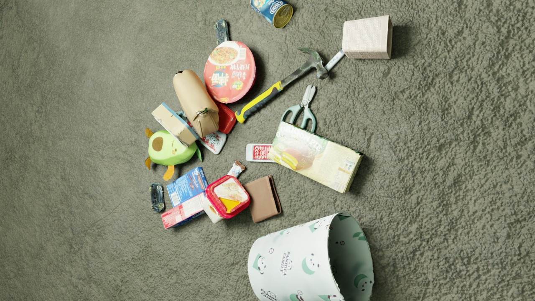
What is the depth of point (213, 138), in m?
1.248
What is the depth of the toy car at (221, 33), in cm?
124.8
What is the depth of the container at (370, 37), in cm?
96.9
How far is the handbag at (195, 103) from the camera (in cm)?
117.8
